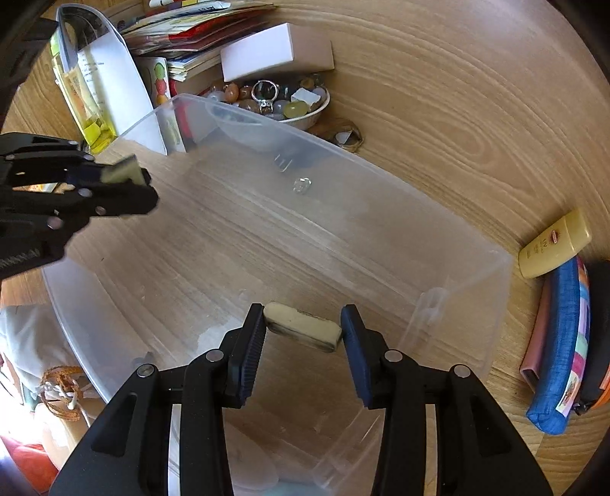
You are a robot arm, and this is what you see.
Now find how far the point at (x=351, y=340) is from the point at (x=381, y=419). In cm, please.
8.5
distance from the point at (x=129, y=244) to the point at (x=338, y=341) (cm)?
18.1
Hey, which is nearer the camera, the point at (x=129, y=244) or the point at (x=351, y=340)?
point at (x=351, y=340)
